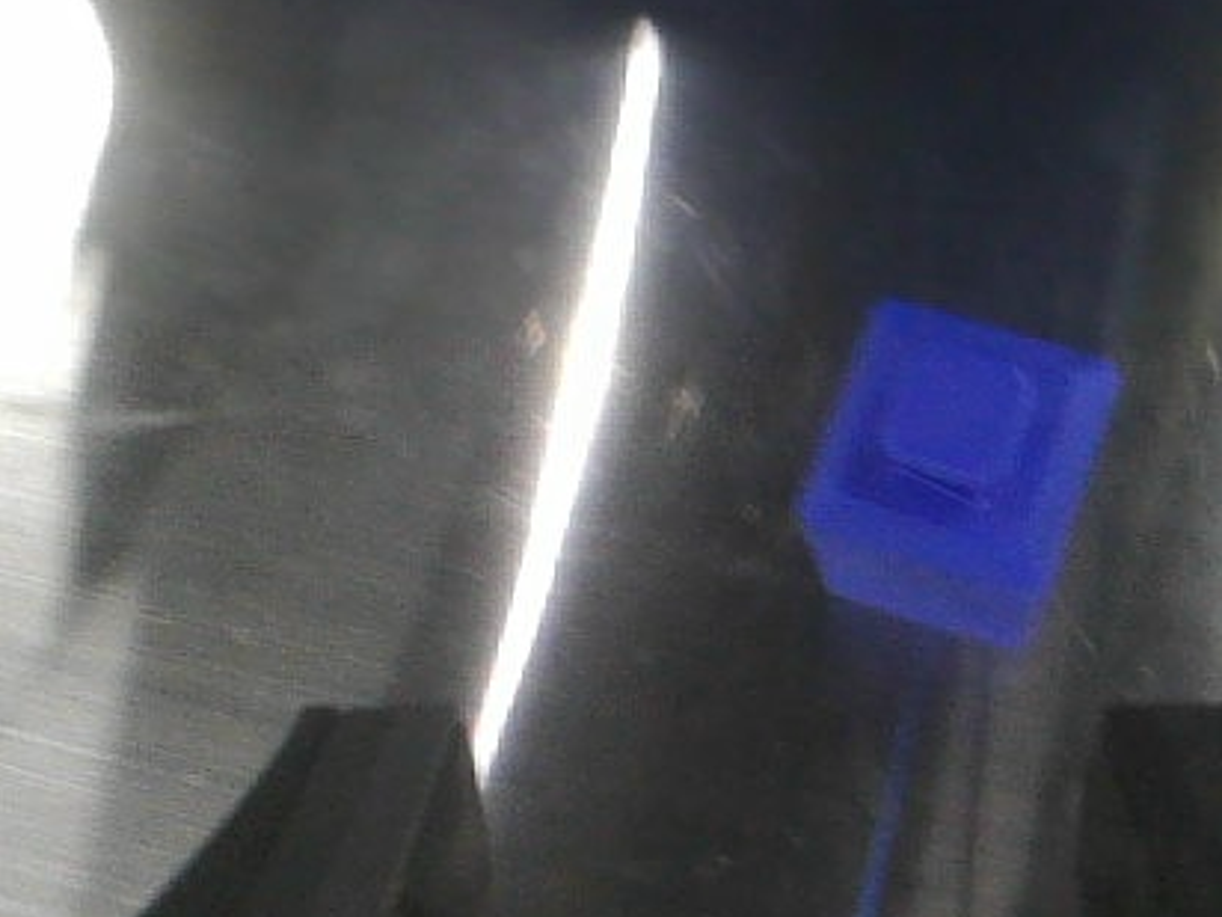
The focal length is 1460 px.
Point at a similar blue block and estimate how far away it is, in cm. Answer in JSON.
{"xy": [965, 440], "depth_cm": 24.0}
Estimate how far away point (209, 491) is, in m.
0.34
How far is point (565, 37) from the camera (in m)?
0.37
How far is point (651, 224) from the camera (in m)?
0.35
